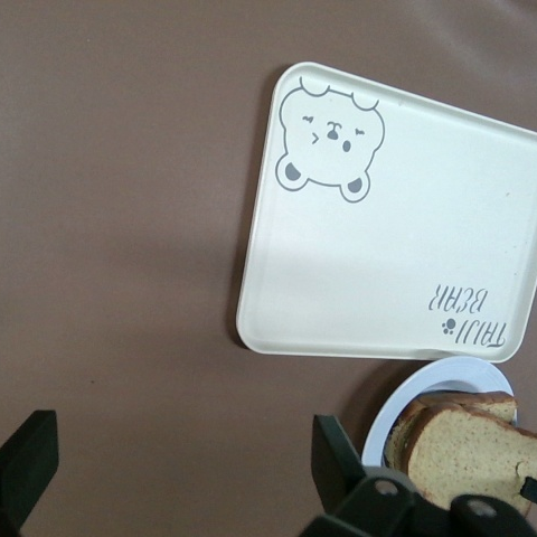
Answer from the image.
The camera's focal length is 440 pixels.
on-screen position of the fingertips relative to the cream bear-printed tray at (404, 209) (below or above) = Below.
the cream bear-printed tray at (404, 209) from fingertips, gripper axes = Right by 8 in, then up by 4 in, then forward by 11 in.
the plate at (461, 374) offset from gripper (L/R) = Right by 11 in.
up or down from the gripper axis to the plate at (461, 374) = Down.
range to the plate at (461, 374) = 19 in.
